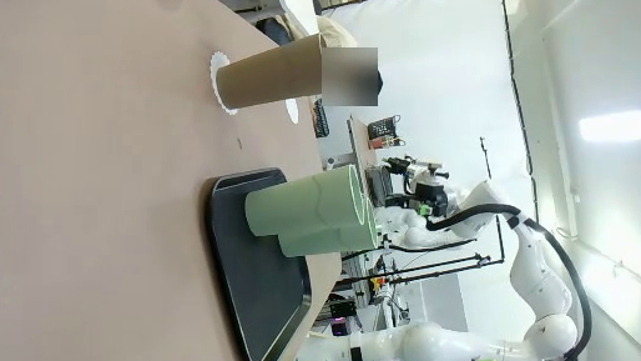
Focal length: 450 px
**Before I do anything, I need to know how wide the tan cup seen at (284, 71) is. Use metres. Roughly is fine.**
0.07

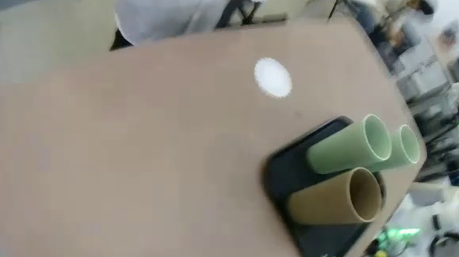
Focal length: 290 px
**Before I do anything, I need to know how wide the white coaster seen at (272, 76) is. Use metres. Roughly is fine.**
0.10

